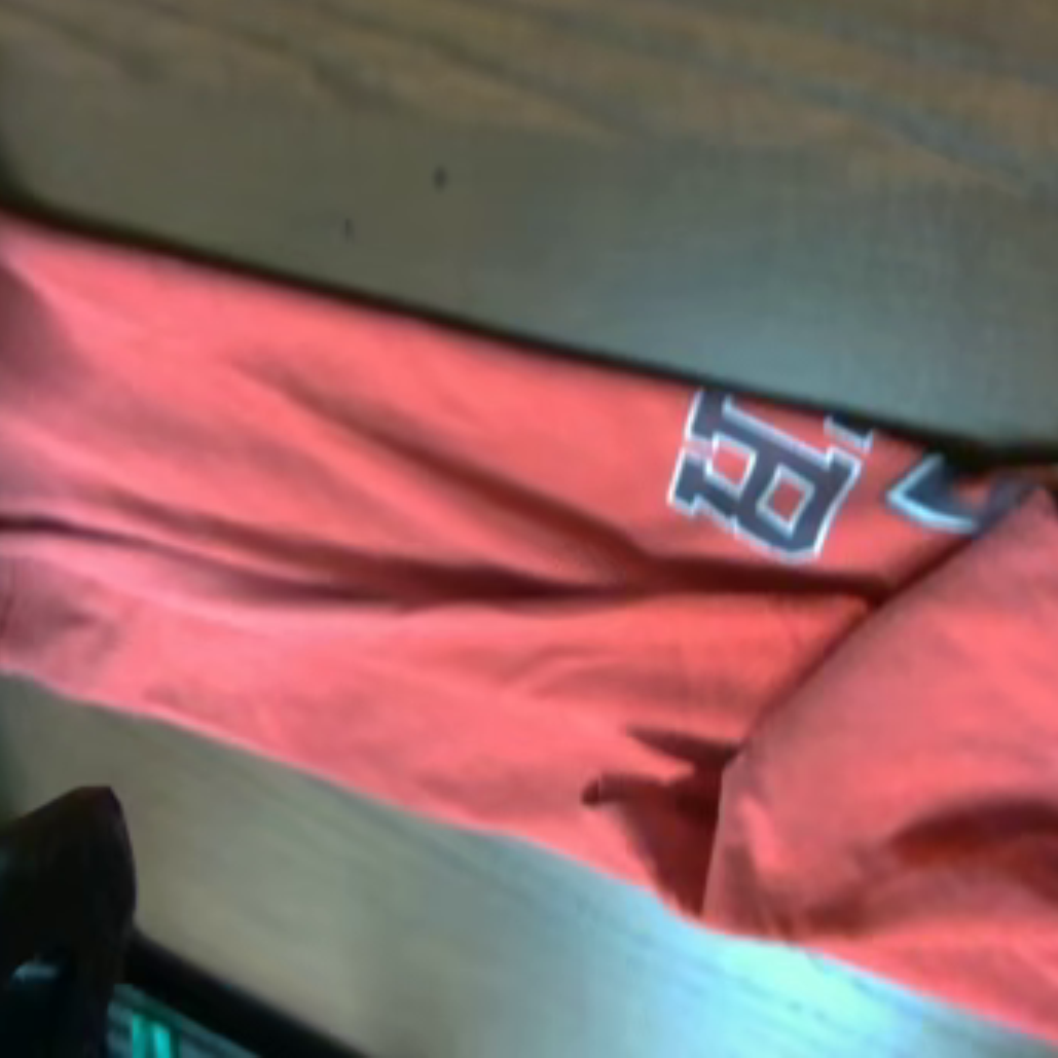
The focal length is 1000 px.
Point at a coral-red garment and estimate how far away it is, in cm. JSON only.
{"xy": [615, 609], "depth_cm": 28.8}
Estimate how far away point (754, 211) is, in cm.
26.4
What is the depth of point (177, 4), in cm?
32.1
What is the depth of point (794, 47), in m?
0.249
